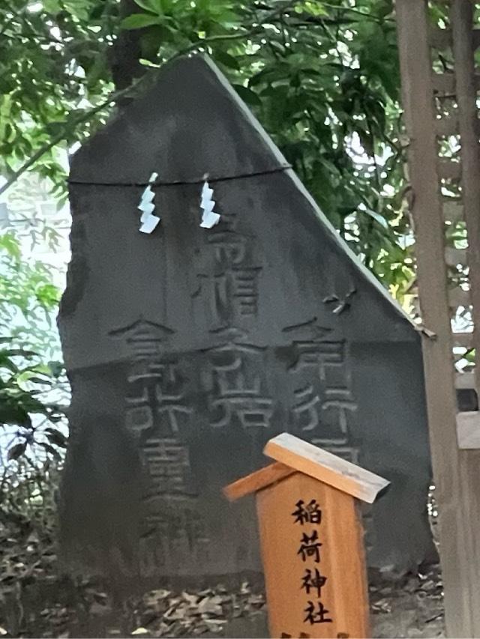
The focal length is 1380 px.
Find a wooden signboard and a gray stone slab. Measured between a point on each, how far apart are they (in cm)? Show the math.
Wooden signboard: at (311, 539), depth ≈ 314.1 cm
Gray stone slab: at (220, 345), depth ≈ 386.5 cm
Offset across the image ≈ 48.0 cm
Depth offset = 386.5 - 314.1 = 72.4 cm
Straight-line distance = √(offset across the image² + depth offset²) = √(48.0² + 72.4²) = 86.9 cm
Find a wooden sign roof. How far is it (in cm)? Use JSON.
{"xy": [309, 466], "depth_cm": 309.7}
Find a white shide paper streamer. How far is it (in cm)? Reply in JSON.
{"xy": [148, 208], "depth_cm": 381.5}
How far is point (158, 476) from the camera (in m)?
3.940
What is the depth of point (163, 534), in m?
3.968
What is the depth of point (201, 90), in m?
3.737
